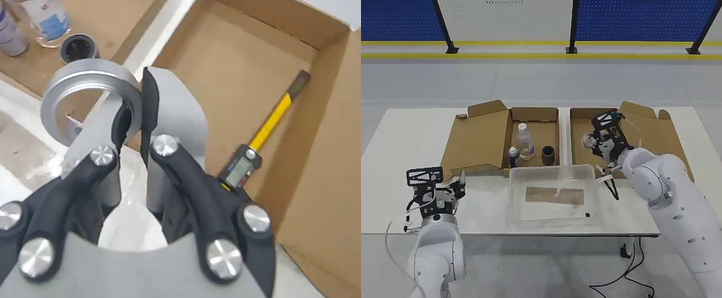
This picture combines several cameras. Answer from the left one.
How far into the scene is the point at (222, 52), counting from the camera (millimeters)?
391 millimeters
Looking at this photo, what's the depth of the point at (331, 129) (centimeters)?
33.1 centimeters
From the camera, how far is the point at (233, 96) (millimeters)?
383 millimeters
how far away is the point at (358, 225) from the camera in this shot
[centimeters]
34.7 centimeters
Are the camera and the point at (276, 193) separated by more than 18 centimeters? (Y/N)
Y
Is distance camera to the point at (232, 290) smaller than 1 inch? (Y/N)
N
